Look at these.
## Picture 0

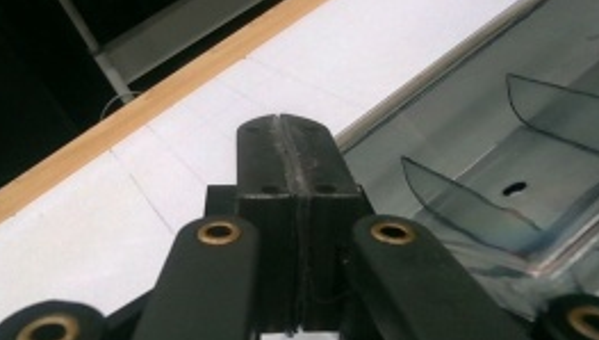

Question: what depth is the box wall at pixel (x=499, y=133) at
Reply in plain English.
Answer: About 0.218 metres.

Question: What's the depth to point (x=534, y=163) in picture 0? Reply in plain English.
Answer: About 0.204 metres.

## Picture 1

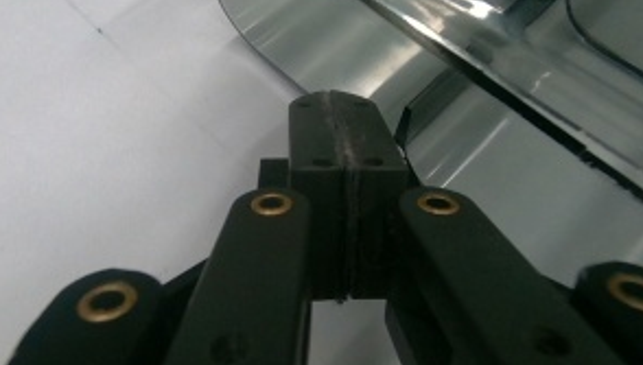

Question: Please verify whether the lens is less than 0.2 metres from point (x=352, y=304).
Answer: Yes

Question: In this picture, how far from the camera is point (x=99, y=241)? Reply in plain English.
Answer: The depth is 0.105 metres.

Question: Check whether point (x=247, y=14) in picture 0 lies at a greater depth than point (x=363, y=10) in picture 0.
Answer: Yes

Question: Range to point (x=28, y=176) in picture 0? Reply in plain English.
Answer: 0.397 metres.

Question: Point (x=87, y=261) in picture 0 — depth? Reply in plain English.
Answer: Maybe 0.255 metres.

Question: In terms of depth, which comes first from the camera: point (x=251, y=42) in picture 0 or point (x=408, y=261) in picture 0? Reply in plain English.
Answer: Looks like point (x=408, y=261) in picture 0.

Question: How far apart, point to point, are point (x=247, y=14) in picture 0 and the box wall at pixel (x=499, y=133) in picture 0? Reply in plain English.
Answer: My estimate is 1.655 metres.

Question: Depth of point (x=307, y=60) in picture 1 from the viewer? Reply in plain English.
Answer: 0.114 metres from the camera.

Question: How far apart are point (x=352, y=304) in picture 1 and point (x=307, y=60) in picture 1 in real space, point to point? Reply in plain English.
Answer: The distance is about 0.058 metres.

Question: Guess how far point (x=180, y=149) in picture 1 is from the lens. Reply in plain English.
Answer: The camera is 0.114 metres from point (x=180, y=149) in picture 1.

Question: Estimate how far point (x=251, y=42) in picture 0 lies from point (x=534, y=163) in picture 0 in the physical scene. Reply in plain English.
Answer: Looks like 0.294 metres.

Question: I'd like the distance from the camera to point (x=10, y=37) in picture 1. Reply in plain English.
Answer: I'd say 0.127 metres.

